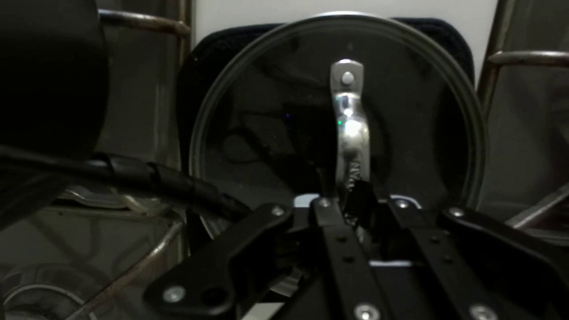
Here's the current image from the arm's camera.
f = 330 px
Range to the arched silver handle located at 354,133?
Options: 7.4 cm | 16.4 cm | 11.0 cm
16.4 cm
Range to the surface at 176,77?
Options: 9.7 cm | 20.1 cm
20.1 cm
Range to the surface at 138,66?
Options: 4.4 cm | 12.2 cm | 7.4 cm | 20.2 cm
20.2 cm
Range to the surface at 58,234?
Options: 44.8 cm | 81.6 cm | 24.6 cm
24.6 cm
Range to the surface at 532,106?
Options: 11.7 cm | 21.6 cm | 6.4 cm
21.6 cm
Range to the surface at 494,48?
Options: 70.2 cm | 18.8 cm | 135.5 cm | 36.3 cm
18.8 cm
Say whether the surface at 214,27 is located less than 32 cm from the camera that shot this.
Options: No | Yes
Yes
